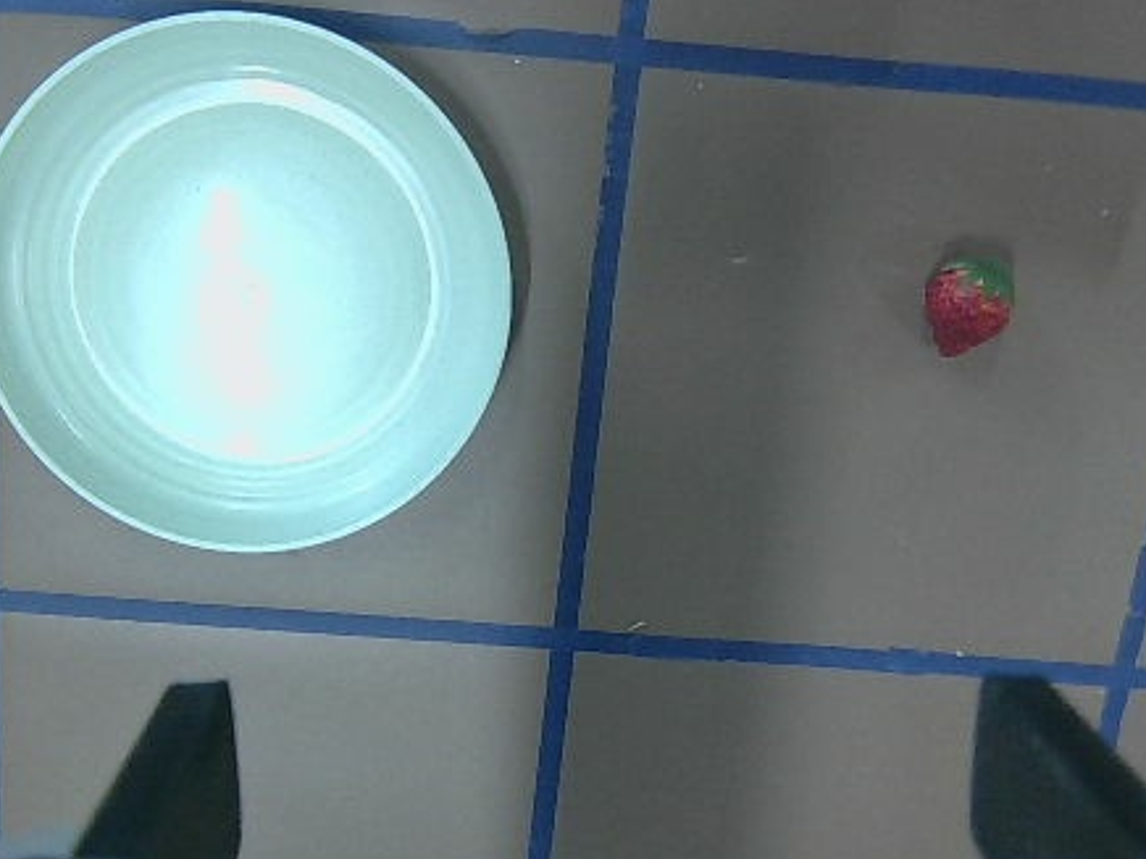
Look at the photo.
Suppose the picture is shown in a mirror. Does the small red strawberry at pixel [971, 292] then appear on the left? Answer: yes
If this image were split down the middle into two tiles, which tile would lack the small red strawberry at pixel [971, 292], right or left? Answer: left
